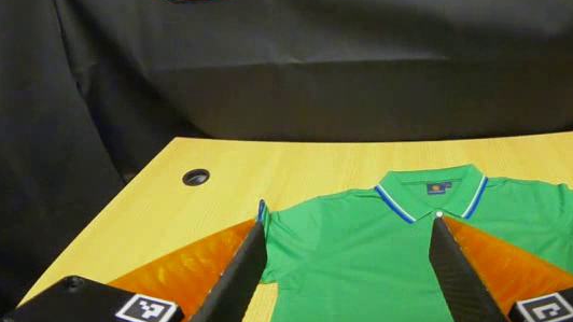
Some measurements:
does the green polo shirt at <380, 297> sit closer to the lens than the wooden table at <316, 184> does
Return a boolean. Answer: true
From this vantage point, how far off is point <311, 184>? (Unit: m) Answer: 0.546 m
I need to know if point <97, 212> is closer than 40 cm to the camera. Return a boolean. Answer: false
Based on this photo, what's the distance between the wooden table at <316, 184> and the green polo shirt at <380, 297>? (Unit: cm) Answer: 24.4 cm
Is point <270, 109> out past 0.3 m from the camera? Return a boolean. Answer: true
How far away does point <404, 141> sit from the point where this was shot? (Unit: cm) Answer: 61.2 cm
